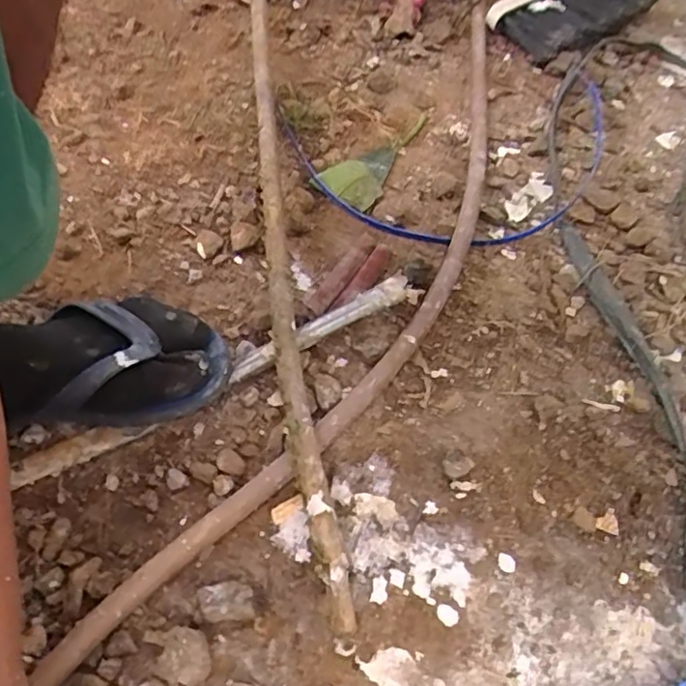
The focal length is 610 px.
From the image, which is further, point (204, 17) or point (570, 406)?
point (204, 17)

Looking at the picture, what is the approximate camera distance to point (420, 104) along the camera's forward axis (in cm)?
71.6

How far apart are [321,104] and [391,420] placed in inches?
15.58

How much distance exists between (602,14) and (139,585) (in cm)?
76.0

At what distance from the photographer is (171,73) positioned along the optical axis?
739 millimetres

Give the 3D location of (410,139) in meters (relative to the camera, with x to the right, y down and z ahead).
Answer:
(0.075, -0.226, 0.682)

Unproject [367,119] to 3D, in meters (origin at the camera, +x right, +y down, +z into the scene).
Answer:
(0.028, -0.252, 0.693)

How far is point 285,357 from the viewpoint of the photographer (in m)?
0.474

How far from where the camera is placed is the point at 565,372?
513 mm

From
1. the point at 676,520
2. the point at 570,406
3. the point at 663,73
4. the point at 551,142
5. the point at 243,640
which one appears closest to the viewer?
the point at 243,640

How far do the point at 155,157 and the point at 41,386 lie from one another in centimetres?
31.6

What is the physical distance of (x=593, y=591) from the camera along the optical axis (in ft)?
1.364

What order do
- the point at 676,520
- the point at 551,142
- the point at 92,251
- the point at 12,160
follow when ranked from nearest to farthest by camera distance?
the point at 12,160, the point at 676,520, the point at 92,251, the point at 551,142

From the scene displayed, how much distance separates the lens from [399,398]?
0.503 meters

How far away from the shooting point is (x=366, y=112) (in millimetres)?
694

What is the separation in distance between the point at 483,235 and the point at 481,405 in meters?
0.191

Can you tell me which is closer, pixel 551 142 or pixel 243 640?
pixel 243 640

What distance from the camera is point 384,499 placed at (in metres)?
0.451

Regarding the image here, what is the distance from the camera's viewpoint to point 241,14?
0.802 metres

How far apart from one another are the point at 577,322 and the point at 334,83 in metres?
0.401

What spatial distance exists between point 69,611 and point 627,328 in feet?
1.540

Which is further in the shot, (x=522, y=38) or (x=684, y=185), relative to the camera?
(x=522, y=38)

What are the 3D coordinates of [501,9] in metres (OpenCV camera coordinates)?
(0.192, -0.403, 0.741)
